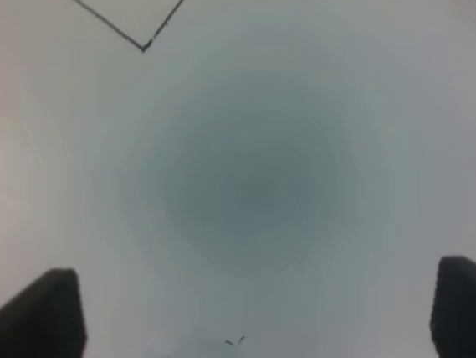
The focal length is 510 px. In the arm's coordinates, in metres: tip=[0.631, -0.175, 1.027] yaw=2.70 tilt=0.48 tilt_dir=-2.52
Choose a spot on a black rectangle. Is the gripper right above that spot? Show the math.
Black rectangle: at (144, 45)
Where the gripper would land: (137, 204)
Error right in the picture: about 0.003 m
Error up in the picture: about 0.117 m
Picture right, in the arm's axes = (cos(yaw), sin(yaw)) = (cos(2.70), sin(2.70)) = (-0.904, 0.427)
Picture up, in the arm's axes = (-sin(yaw), cos(yaw)) = (-0.427, -0.904)
Move = error right * picture right + error up * picture up = 0.003 * (-0.904, 0.427) + 0.117 * (-0.427, -0.904) = (-0.053, -0.104) m
Target = tip + move = (0.631, -0.175) + (-0.053, -0.104) = (0.578, -0.279) m
Distance to move = sqrt((-0.053)^2 + (-0.104)^2) = 0.117 m
Lined up (within 0.02 m)? 0.117 >= 0.02, so no
